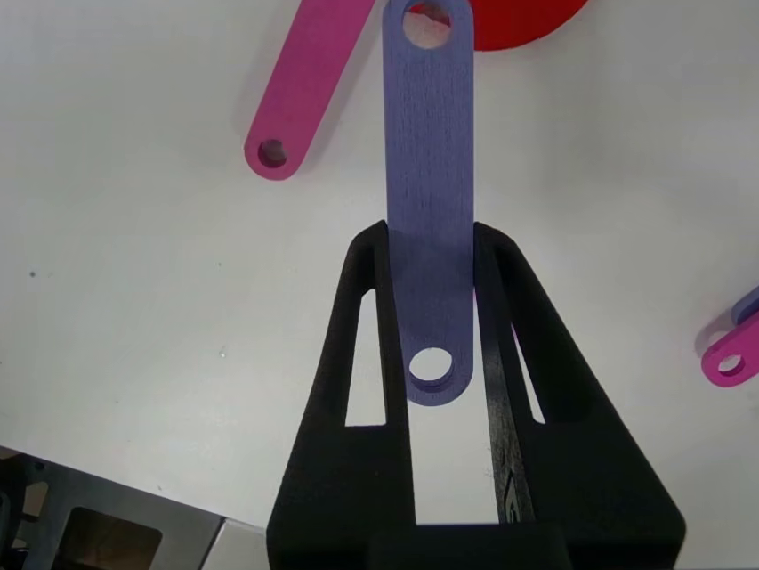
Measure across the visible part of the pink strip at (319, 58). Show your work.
Actual size ≈ 1.8 cm
Opposite edges: (284, 43), (344, 70)
Size in the image = sqrt((344 - 284)^2 + (70 - 43)^2) = 66 px
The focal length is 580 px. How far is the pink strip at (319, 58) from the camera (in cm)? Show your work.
Depth = focal length * actual size / size in the image = 580 * 1.8 / 66 = 15.8 cm
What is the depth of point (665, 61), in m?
0.17
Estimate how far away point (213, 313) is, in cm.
20.5
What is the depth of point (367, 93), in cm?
17.3
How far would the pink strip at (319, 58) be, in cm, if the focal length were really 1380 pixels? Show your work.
Depth = focal length * actual size / size in the image = 1380 * 1.8 / 66 = 37.6 cm
